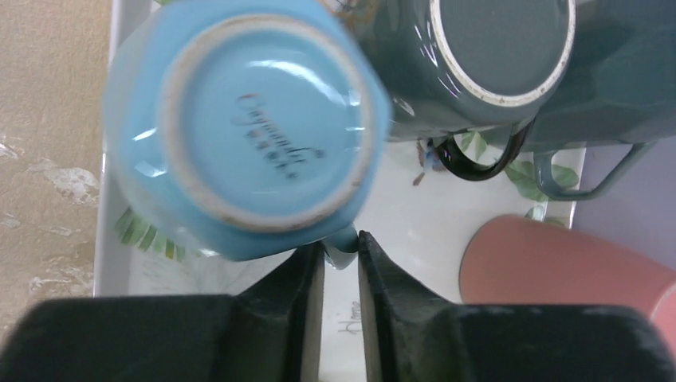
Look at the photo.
Question: Camera distance of point column 457, row 278, in m?
Answer: Approximately 0.244 metres.

Question: From where this photo was taken, how far away is point column 277, row 132, in m?
Answer: I'd estimate 0.093 metres.

Question: Tell me the distance from the camera to point column 529, row 288. Give it in m.
Answer: 0.198 metres, roughly.

Question: What's the depth of point column 532, row 58 in this frame, in m?
Answer: It's about 0.133 metres away.

